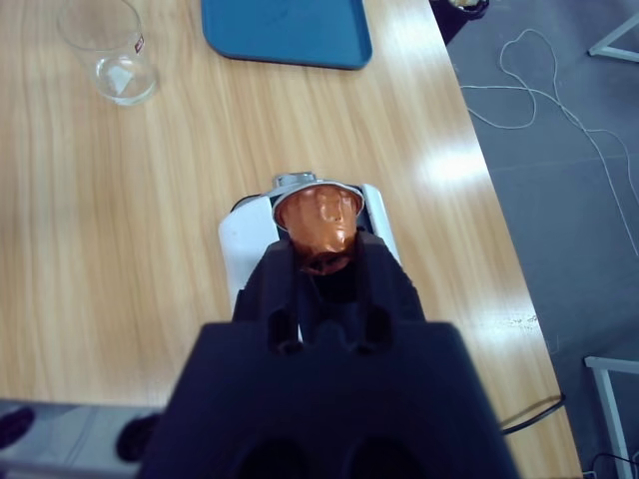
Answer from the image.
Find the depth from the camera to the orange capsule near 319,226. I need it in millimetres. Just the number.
103
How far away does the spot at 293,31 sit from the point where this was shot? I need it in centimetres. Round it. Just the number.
43
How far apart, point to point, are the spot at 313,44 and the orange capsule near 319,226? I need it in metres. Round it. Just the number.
0.44
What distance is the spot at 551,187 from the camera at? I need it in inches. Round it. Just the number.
63
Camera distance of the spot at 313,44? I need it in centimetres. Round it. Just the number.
43
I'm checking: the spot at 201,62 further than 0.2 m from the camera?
yes
